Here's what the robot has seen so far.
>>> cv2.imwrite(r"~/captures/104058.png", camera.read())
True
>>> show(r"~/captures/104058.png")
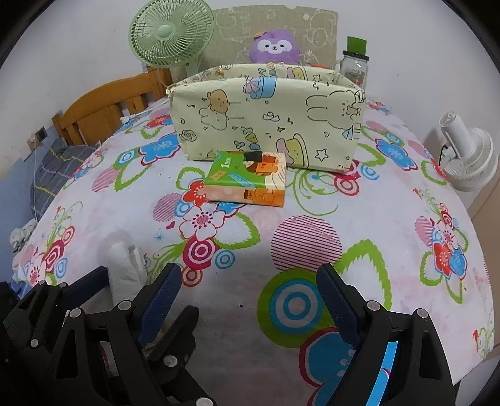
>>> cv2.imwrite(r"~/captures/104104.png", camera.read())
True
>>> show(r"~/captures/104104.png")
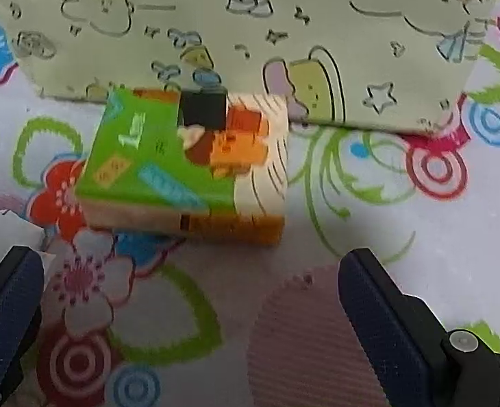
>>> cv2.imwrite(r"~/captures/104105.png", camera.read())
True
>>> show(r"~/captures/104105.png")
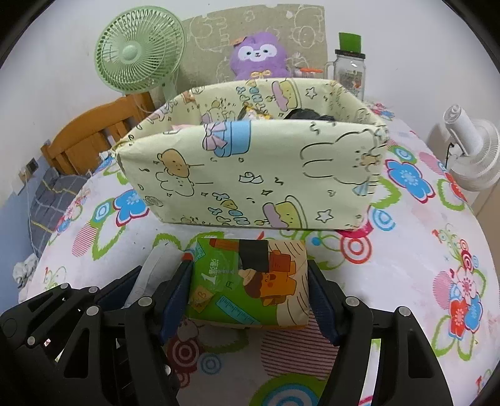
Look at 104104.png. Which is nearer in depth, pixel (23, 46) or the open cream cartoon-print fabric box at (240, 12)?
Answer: Pretty sure it's the open cream cartoon-print fabric box at (240, 12).
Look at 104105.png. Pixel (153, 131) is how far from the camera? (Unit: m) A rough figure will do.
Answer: Roughly 0.16 metres.
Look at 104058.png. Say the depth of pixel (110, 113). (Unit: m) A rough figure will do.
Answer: The camera is 0.62 metres from pixel (110, 113).
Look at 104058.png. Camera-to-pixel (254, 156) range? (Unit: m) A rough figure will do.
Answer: 0.18 metres or so.
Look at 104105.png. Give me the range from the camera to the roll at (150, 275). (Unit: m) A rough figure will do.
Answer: Looks like 0.11 metres.
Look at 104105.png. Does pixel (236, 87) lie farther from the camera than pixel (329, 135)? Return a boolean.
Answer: True
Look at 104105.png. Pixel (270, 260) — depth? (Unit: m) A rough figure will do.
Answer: Around 0.11 metres.
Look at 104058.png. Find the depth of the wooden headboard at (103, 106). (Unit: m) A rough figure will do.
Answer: About 0.59 metres from the camera.
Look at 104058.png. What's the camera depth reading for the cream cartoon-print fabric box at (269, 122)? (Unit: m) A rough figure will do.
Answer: Around 0.17 metres.
